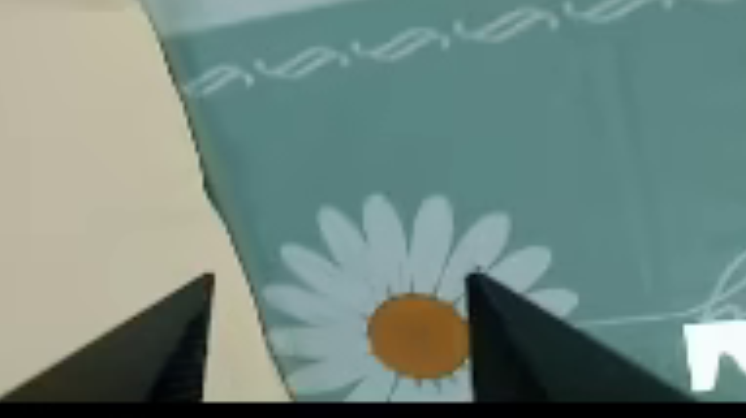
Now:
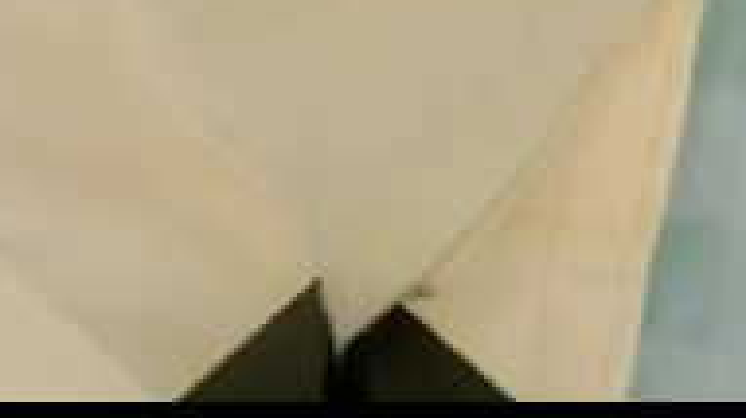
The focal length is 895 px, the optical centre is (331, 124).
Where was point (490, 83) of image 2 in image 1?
out of view
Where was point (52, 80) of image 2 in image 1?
out of view
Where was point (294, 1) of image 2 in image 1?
out of view
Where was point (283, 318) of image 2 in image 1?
on the gripper
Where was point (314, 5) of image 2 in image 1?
out of view
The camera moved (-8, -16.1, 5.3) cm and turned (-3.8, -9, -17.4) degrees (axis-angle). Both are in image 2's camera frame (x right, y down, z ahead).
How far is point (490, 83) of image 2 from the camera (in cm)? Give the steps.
Match in image 1: out of view, so can't triangulate
Depth by eye ≈ 25.0 cm
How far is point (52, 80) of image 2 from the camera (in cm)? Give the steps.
Match in image 1: out of view, so can't triangulate
Depth by eye ≈ 29.7 cm
